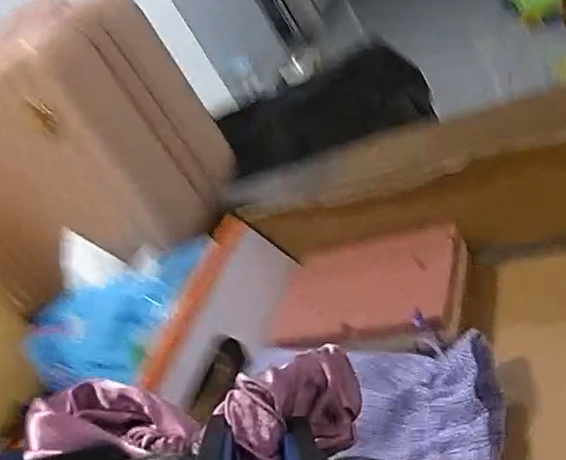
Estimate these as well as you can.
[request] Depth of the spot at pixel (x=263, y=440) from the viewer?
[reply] It's about 13.5 centimeters away.
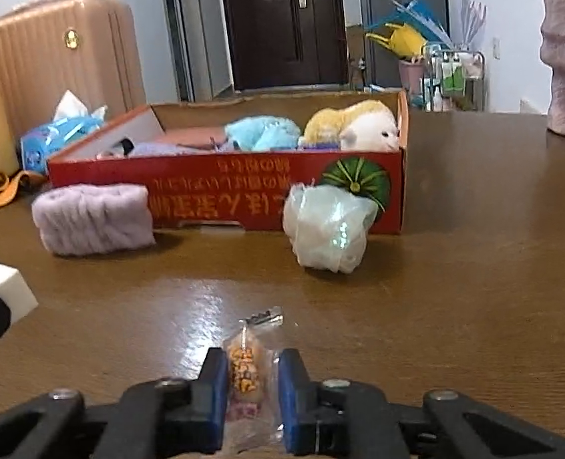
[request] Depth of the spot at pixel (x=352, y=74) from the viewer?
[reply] It's about 452.4 centimeters away.
